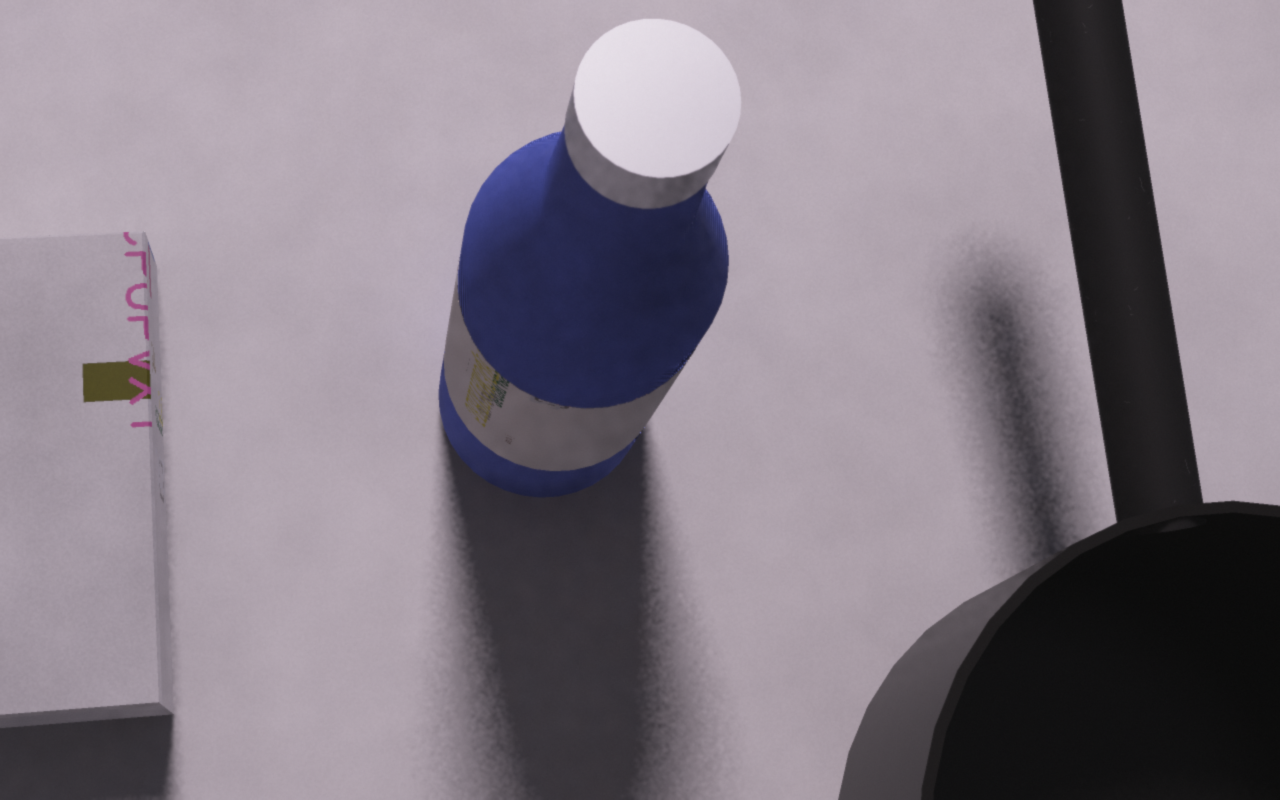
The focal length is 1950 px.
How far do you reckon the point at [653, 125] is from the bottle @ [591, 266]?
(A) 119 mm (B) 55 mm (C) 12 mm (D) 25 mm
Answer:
B
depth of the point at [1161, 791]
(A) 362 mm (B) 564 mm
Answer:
B
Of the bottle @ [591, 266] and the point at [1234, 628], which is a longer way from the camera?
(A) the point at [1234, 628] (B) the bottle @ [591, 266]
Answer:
A
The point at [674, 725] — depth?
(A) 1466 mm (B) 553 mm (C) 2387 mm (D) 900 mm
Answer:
B
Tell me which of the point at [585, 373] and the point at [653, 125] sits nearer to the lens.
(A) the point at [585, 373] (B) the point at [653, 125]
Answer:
B
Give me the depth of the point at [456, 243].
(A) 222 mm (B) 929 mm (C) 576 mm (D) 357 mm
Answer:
C
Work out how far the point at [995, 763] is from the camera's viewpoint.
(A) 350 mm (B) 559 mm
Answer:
B
